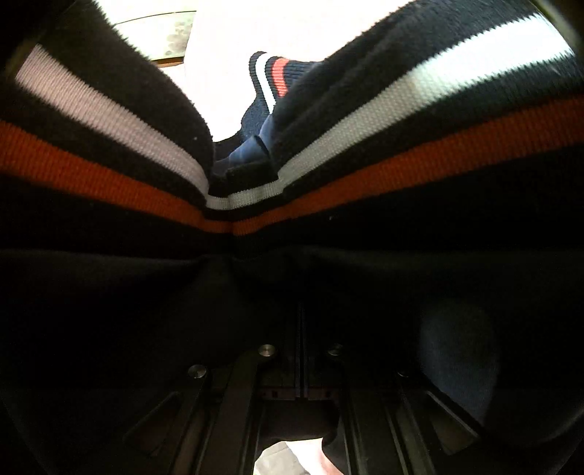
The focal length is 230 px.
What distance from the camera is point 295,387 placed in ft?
0.22

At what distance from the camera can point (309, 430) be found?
0.06m

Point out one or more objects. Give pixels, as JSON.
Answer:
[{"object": "striped ribbed hem", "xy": [234, 216]}, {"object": "striped cuff", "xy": [270, 80]}]

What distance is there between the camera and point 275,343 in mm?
86

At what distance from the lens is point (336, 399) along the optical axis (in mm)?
65

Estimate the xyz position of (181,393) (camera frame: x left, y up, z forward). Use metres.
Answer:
(0.039, -0.048, 0.056)

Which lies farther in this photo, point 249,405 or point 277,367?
point 277,367

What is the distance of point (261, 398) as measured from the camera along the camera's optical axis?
65 millimetres

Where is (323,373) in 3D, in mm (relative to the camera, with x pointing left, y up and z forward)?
(-9, -45, 73)

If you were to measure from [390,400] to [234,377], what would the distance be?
0.05m

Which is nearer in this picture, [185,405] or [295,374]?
[185,405]

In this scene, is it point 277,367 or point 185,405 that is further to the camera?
point 277,367

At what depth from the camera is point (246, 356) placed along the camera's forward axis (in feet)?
0.25

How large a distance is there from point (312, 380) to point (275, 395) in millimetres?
14

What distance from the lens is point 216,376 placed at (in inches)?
2.73

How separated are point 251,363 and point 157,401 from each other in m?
0.04

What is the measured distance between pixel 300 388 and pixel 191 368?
0.132 ft

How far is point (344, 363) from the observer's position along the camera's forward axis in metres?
0.07
